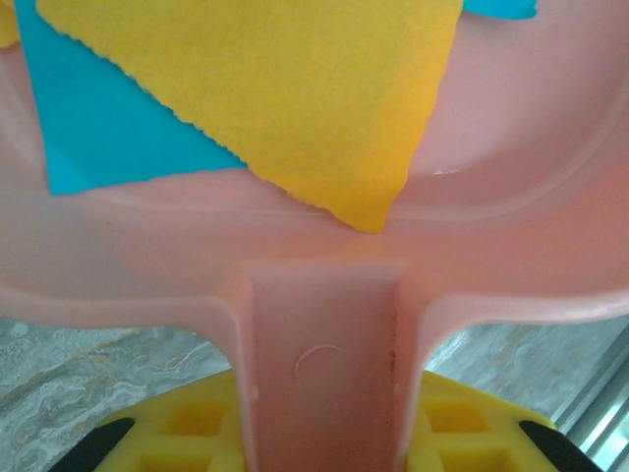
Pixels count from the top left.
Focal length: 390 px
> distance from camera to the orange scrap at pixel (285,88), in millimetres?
~76 millimetres
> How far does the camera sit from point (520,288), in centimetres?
~5.4 centimetres
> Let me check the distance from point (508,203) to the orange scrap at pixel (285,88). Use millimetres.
~51 millimetres
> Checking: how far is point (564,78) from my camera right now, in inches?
~3.0 inches
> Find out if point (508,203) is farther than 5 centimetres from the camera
yes
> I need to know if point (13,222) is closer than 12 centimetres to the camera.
yes
